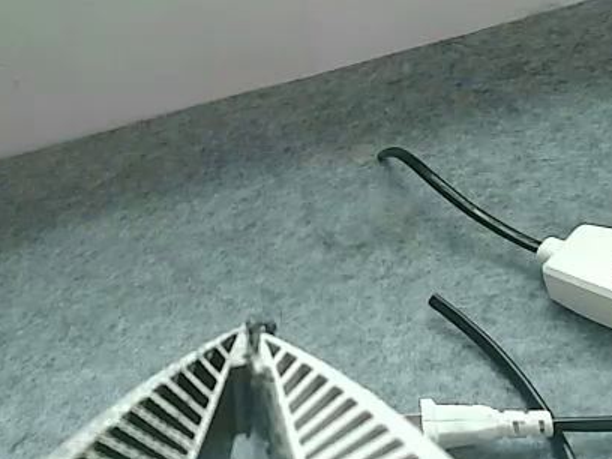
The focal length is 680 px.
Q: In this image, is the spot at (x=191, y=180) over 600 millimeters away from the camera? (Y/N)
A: N
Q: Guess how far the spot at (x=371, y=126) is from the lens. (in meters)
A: About 0.389 meters.
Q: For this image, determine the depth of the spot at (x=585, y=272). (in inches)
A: Its depth is about 9.3 inches.
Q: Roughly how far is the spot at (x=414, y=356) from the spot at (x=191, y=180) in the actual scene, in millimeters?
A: About 207 millimeters apart.
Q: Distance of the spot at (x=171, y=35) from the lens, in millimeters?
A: I'd say 458 millimeters.
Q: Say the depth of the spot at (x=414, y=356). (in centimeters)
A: About 25.5 centimeters from the camera.
